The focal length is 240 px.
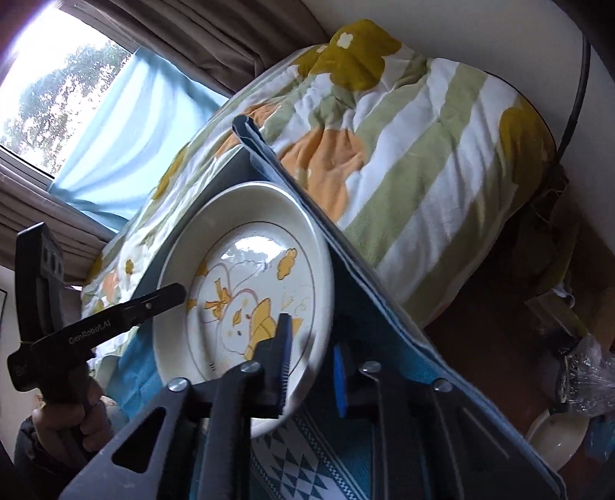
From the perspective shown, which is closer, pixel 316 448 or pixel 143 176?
pixel 316 448

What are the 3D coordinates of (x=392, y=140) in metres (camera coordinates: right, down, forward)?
(0.147, -0.213, 0.353)

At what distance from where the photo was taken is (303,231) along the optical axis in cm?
13.5

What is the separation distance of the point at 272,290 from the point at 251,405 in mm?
89

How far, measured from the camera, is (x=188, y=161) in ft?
2.391

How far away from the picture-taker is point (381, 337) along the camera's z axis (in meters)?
0.111

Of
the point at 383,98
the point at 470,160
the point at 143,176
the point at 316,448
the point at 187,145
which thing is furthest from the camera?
the point at 143,176

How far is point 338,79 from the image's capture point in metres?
0.433

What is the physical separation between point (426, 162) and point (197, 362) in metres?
0.390

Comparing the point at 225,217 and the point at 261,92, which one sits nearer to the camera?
the point at 225,217

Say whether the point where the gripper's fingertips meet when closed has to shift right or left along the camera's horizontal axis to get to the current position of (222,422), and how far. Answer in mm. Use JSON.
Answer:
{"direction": "left", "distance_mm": 25}

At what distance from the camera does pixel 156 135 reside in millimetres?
937

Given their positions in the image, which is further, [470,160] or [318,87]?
[318,87]

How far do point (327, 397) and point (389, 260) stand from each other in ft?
0.778

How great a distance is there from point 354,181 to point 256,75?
0.937 meters

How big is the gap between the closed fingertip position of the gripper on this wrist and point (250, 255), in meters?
0.071

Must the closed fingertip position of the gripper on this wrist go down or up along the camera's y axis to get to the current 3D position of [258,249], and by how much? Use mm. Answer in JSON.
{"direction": "up", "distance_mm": 46}

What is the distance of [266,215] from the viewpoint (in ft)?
0.524

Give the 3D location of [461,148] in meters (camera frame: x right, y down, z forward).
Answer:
(0.249, -0.185, 0.290)

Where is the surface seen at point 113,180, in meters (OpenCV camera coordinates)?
(-1.118, -0.469, 0.942)

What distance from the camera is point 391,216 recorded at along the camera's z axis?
316 mm

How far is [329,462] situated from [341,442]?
1.7 centimetres

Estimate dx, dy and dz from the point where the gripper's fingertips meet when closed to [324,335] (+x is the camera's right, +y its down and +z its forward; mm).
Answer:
(6, -5, -32)

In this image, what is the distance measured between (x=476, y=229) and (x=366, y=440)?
33.5 cm

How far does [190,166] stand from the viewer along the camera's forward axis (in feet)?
2.356

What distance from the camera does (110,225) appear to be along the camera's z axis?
109.6 centimetres

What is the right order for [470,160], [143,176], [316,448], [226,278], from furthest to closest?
[143,176] → [470,160] → [226,278] → [316,448]
